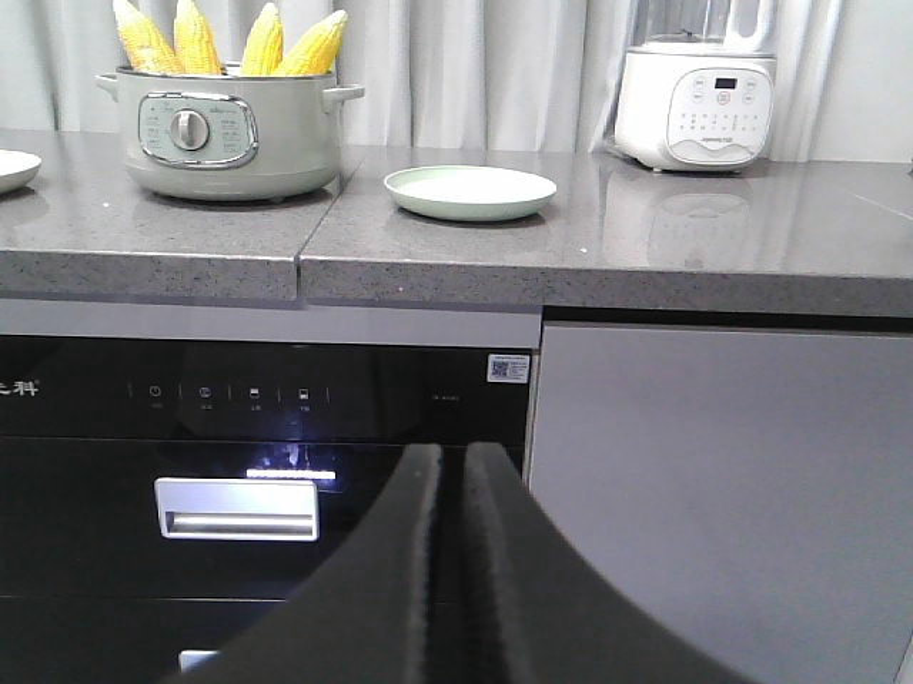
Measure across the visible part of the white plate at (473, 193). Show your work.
Real span ≈ 18.1 cm
Edges: (391, 193), (554, 193)
Span in pixels = 554 - 391 = 163 px
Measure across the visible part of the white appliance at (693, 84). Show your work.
Real span ≈ 21.6 cm
Edges: (622, 83), (772, 86)
Span in pixels = √((772 - 622)² + (86 - 83)²) = 150 px
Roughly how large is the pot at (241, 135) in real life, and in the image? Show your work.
Real span ≈ 22.7 cm
Edges: (121, 132), (338, 138)
Span in pixels = √((338 - 121)² + (138 - 132)²) = 217 px
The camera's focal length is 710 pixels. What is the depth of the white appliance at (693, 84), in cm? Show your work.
Distance from the camera = focal length · real span / span in pixels = 710 · 21.6 / 150 = 102.2 cm
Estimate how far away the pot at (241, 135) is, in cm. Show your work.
Distance from the camera = focal length · real span / span in pixels = 710 · 22.7 / 217 = 74.3 cm
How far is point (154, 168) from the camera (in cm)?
74.5
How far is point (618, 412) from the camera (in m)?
0.73
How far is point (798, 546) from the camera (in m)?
0.77
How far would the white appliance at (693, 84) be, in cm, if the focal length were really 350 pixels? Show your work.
Distance from the camera = focal length · real span / span in pixels = 350 · 21.6 / 150 = 50.4 cm
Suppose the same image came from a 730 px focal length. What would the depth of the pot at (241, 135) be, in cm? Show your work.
Distance from the camera = focal length · real span / span in pixels = 730 · 22.7 / 217 = 76.4 cm
